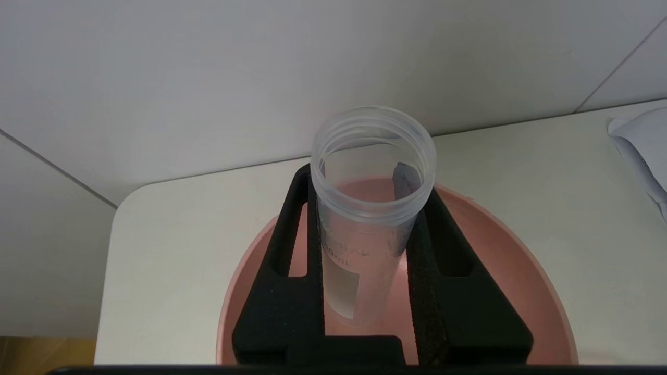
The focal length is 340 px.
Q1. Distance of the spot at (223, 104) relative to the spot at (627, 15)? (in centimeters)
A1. 25

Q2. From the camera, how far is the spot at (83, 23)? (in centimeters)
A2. 14

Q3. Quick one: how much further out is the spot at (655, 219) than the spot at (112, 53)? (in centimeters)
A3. 8

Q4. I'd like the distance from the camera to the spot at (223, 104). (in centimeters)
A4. 20

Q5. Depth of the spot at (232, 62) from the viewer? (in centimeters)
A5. 18

